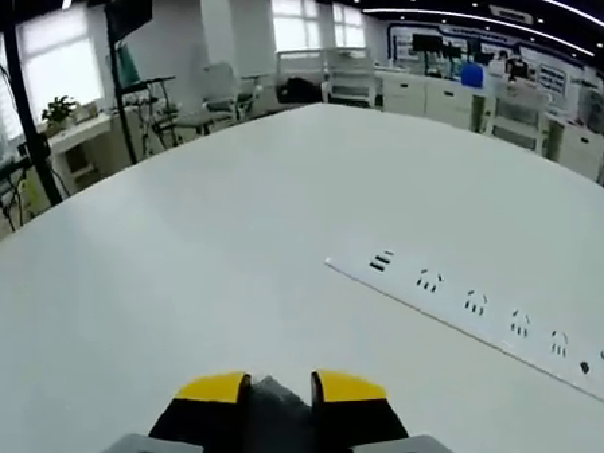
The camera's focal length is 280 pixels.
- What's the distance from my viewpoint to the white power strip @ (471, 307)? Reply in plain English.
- The white power strip @ (471, 307) appears at a camera distance of 183 mm.
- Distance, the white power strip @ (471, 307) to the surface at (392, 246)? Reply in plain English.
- A string stretched from the white power strip @ (471, 307) to the surface at (392, 246) would measure 90 mm.
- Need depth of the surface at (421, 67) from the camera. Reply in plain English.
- In camera coordinates, the surface at (421, 67) has a depth of 4611 mm.
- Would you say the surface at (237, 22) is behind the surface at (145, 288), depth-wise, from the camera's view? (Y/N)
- Y
